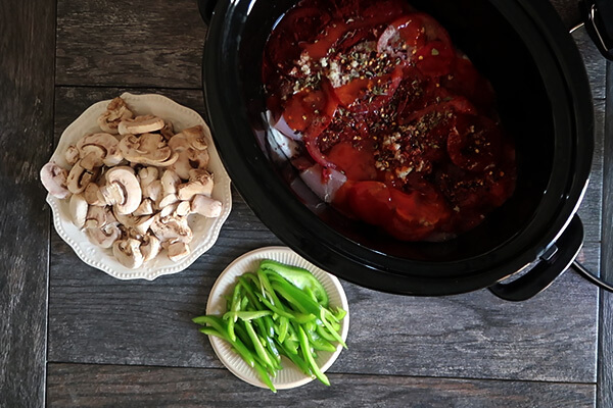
Hey, how wide's the white plate at pixel (196, 221) in cm? No need to be exact.

Just about 20 cm.

To grasp the sliced green pepper at pixel (298, 278), what opening width is needed in cm? No need to be exact.

Close to 2 cm.

Give me the longest visible dimension of the mushroom slice at pixel (147, 150). Answer in cm. No need to be exact.

close to 6 cm

How long is it, the slow cooker handle at pixel (545, 266) in cm? No need to be exact.

Estimated 10 cm.

I'm wondering how far the sliced green pepper at pixel (298, 278) is from the white plate at pixel (196, 221). Answer in cm. No need to be exact.

Roughly 13 cm in a straight line.

